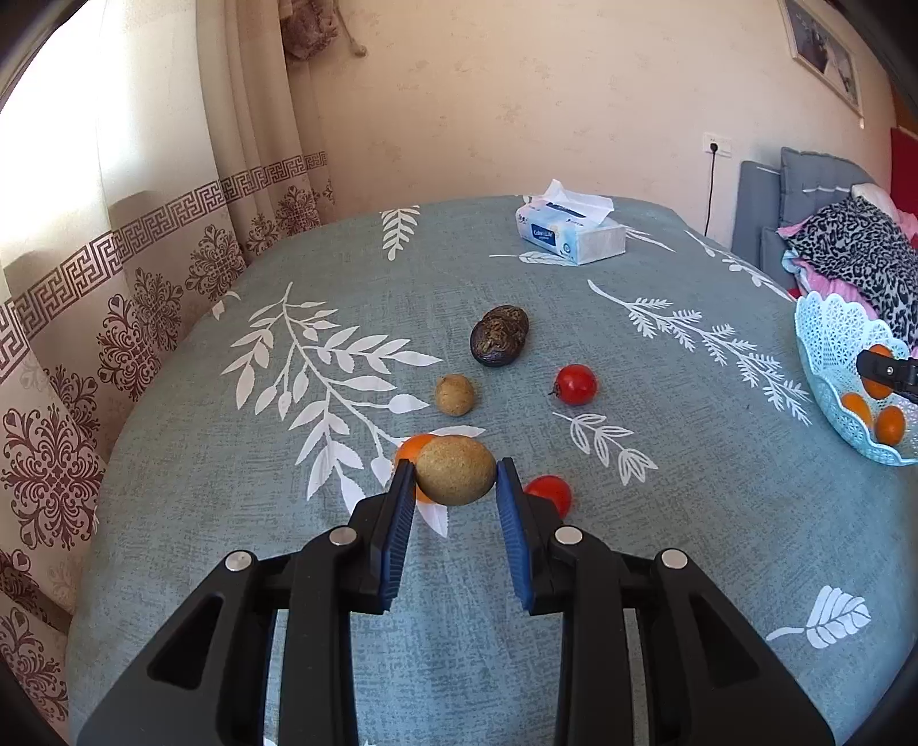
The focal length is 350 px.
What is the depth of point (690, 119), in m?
0.876
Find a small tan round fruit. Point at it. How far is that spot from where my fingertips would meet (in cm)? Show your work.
Where the fingertips would meet: pixel (455, 470), depth: about 13.1 cm
Small tan round fruit: pixel (457, 470), depth: about 11.3 cm
Forward = object depth - fingertip depth = 11.3 - 13.1 = -1.8 cm
Right of the fingertips: about 0.1 cm
Down from the fingertips: about -0.5 cm
Distance = sqrt(forward^2 + right^2 + down^2) = sqrt((-1.8)^2 + 0.1^2 + (-0.5)^2) = 1.9 cm
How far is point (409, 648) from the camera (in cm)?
12.7
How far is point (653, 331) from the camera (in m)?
0.287
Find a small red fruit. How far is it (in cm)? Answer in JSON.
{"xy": [575, 384], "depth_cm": 22.5}
